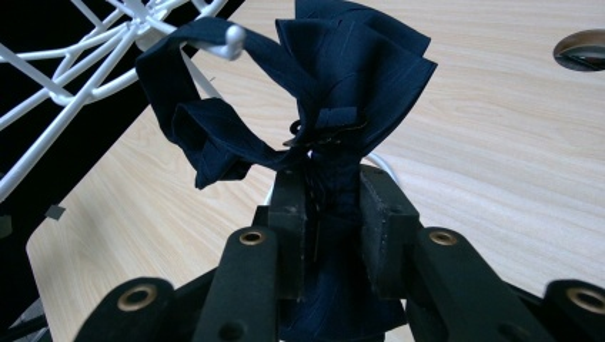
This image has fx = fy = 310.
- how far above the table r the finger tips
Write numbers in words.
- fifteen centimetres
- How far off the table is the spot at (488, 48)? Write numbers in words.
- zero centimetres
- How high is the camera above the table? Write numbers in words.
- twenty-four centimetres
